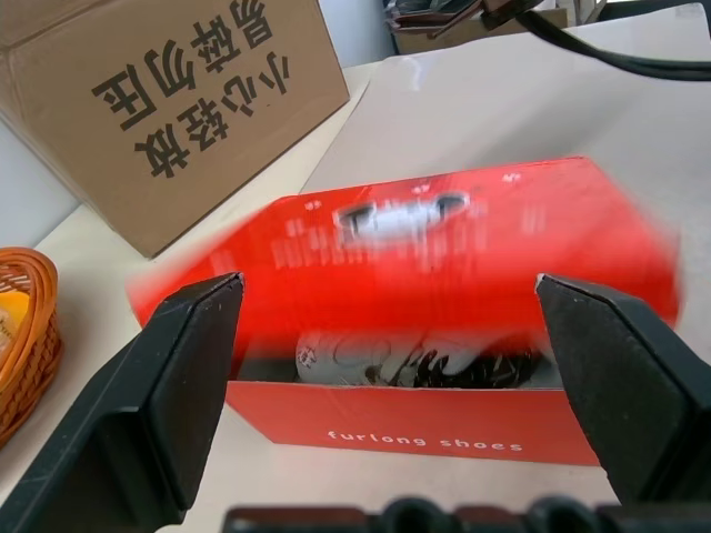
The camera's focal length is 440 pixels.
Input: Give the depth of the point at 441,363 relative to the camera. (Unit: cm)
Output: ~18.4 centimeters
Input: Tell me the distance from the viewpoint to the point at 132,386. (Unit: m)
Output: ~0.061 meters
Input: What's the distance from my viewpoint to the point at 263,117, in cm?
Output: ~50.1 centimeters
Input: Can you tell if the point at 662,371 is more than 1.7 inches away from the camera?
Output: yes
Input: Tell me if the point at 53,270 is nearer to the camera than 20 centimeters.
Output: no
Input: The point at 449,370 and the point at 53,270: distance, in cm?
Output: ~37.5 centimeters
